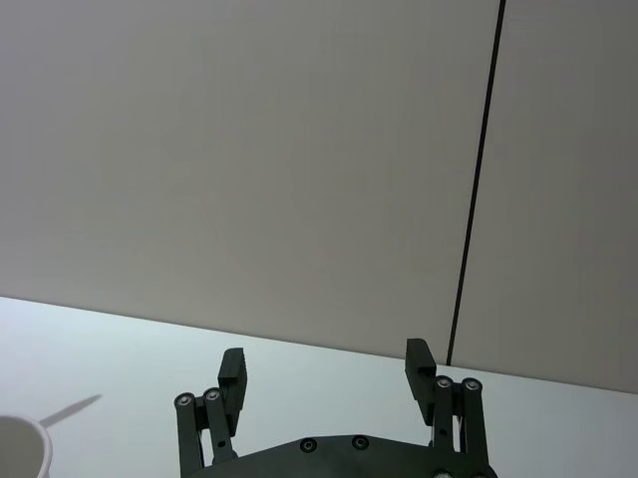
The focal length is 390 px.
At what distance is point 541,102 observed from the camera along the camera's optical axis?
30.3 cm

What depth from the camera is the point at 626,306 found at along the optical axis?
335 millimetres

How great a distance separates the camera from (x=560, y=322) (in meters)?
0.354

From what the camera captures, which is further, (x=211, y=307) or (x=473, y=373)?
(x=211, y=307)

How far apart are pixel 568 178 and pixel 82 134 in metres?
0.473

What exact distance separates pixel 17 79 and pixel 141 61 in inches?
6.22

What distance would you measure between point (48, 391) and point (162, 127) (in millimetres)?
275

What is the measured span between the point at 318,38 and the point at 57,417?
0.395 metres

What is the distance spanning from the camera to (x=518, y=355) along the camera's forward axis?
37.5 centimetres

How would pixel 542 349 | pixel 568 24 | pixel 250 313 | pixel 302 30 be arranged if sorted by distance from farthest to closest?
pixel 250 313
pixel 542 349
pixel 302 30
pixel 568 24

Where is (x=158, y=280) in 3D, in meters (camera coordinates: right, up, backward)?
(-0.184, -0.048, -0.457)

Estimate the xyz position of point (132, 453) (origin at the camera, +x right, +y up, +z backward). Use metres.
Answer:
(-0.144, -0.168, -0.305)

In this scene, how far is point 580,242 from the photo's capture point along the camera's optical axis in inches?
12.92

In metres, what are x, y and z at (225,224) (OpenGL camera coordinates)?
(-0.094, 0.015, -0.410)

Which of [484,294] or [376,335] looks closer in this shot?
[484,294]

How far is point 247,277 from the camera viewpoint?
42.4cm

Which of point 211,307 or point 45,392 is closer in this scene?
point 45,392

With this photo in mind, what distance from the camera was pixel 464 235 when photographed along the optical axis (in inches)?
13.84

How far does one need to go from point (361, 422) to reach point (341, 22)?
335mm

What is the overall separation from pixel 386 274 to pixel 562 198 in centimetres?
16.3

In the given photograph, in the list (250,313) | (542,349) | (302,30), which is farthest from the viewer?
(250,313)

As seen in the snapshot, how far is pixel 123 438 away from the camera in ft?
1.041

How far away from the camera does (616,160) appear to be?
0.993 feet
